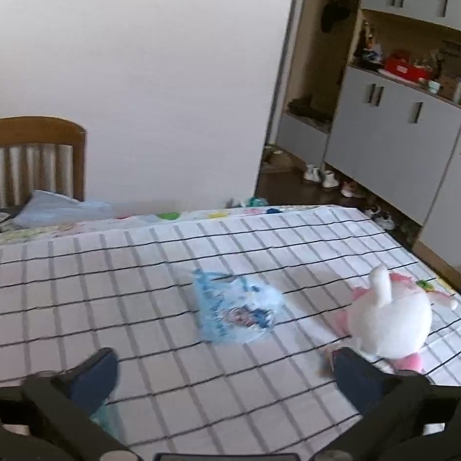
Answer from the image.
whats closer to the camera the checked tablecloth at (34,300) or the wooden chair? checked tablecloth
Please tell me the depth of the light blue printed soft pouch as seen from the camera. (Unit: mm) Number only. 417
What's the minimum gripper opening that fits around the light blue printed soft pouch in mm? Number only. 101
